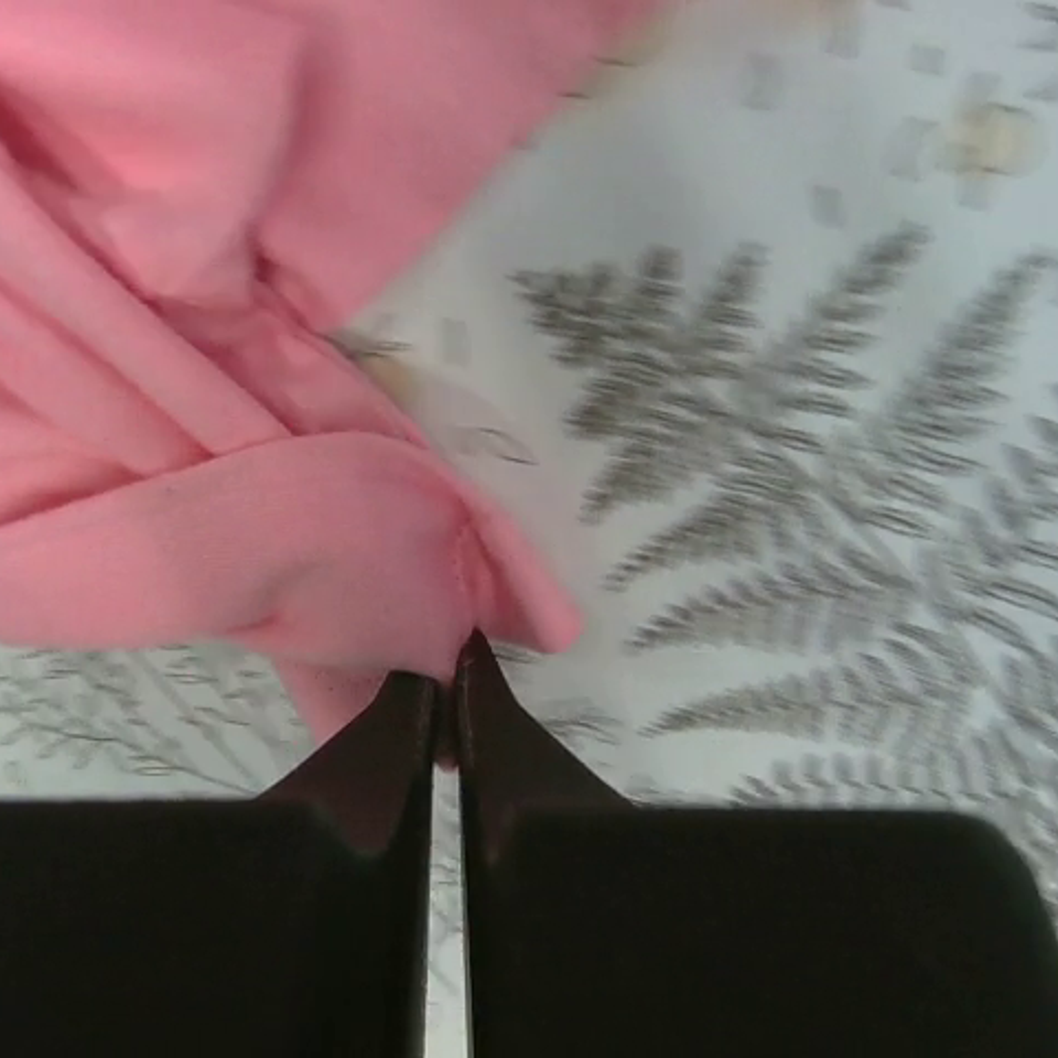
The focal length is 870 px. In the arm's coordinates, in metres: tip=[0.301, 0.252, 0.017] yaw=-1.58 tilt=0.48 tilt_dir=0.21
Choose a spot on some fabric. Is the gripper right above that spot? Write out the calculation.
Fabric: pixel (62, 232)
Going straight down, the gripper lands at: (451, 639)
Gap right in the image: about -0.055 m
Gap up in the image: about 0.069 m
Image right, in the arm's axes = (cos(yaw), sin(yaw)) = (cos(-1.58), sin(-1.58)) = (-0.009, -1.000)
Image up, in the arm's axes = (-sin(yaw), cos(yaw)) = (1.000, -0.009)
Move = gap right * image right + gap up * image up = -0.055 * (-0.009, -1.000) + 0.069 * (1.000, -0.009) = (0.069, 0.054) m
Target = tip + move = (0.301, 0.252) + (0.069, 0.054) = (0.370, 0.306) m
Length of the move = sqrt(0.069^2 + 0.054^2) = 0.088 m
Lined up (within 0.02 m)? 0.088 >= 0.02, so no
